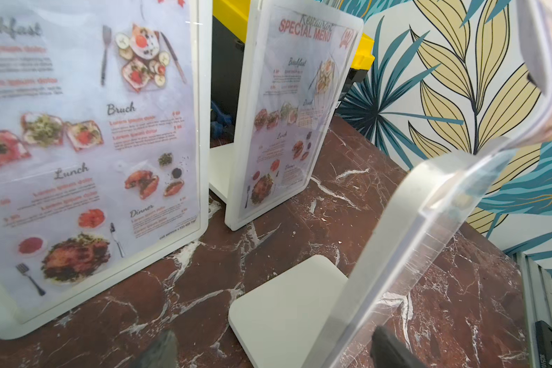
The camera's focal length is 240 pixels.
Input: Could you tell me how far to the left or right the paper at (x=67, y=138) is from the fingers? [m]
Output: About 0.118 m to the left.
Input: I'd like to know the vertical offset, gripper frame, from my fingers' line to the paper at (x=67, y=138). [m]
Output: It's 0.058 m up.
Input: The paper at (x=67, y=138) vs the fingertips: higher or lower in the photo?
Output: The paper at (x=67, y=138) is higher in the photo.
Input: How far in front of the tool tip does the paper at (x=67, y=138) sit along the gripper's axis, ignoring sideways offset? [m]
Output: I'd say 0.074 m.
